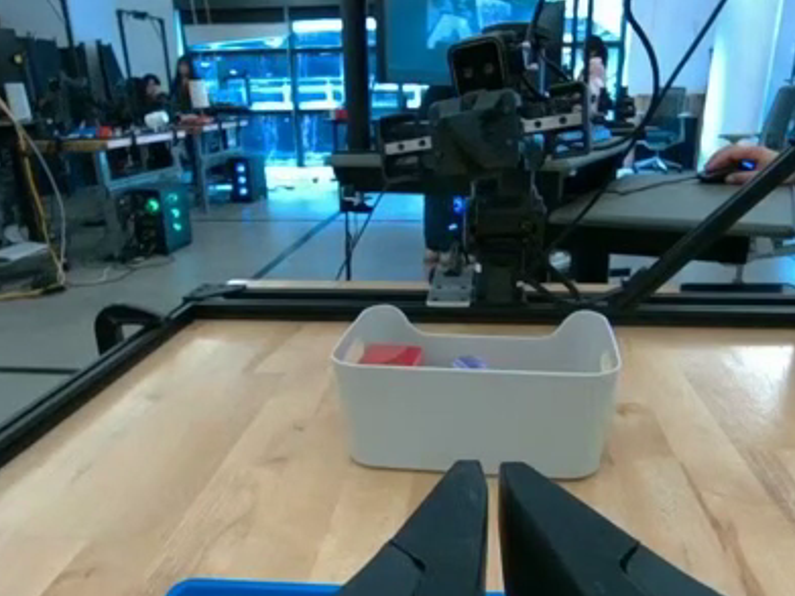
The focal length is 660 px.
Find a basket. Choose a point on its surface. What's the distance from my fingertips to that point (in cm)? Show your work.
Where the fingertips would meet: at (487, 483), depth ≈ 11.0 cm
Basket: at (517, 411), depth ≈ 43.2 cm
Forward = object depth - fingertip depth = 43.2 - 11.0 = 32.2 cm
Right of the fingertips ≈ 5.0 cm
Down from the fingertips ≈ 0.9 cm
Distance = √(forward² + right² + down²) = √(32.2² + 5.0² + 0.9²) = 32.6 cm
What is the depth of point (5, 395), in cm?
242.0
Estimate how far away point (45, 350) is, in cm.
283.6
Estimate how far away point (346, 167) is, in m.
1.186
